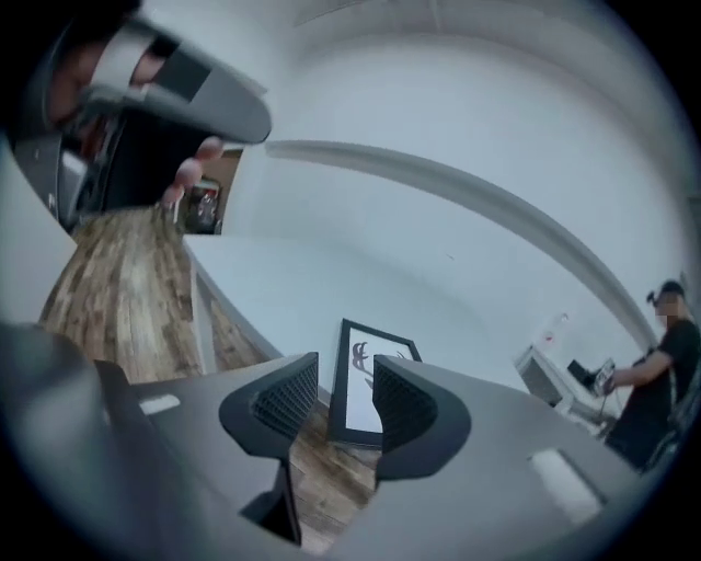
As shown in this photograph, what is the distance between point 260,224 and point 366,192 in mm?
1332

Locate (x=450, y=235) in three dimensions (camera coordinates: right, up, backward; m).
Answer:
(0.643, 0.260, -0.930)

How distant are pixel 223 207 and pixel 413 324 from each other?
10.296ft

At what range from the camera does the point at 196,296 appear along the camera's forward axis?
0.398m

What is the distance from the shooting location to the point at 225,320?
982mm

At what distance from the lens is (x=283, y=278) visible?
374 mm

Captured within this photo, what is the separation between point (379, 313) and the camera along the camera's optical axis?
395 millimetres

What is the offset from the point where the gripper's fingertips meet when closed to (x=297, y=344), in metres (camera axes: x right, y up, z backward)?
(-0.065, -0.043, -0.111)

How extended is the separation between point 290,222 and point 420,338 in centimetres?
154.1

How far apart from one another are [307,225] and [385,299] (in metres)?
1.188

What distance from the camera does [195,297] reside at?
39.6cm

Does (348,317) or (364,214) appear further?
(364,214)

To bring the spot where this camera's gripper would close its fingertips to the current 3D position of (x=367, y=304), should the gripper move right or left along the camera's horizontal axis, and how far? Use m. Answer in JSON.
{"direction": "right", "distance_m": 0.055}

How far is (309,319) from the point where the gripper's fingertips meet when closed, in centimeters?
18.5

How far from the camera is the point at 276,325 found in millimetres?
234

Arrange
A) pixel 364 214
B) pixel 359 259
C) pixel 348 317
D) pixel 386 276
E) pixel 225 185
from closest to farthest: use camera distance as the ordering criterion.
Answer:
1. pixel 348 317
2. pixel 386 276
3. pixel 359 259
4. pixel 364 214
5. pixel 225 185

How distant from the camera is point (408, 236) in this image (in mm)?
1057

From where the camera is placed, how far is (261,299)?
27.4 cm

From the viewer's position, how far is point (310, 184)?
1375 millimetres

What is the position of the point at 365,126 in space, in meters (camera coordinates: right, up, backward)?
(0.120, 1.083, -0.951)

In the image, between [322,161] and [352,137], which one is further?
[322,161]

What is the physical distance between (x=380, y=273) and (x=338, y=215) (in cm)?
70.9

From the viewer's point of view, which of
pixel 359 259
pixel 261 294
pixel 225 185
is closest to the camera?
pixel 261 294

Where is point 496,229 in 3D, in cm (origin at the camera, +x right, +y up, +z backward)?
(90.3, 28.5, -79.0)

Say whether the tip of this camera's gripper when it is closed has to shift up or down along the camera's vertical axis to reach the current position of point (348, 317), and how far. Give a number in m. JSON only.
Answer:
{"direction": "down", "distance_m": 0.031}

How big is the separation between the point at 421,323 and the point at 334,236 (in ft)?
3.440

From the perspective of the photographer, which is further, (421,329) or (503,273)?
(503,273)
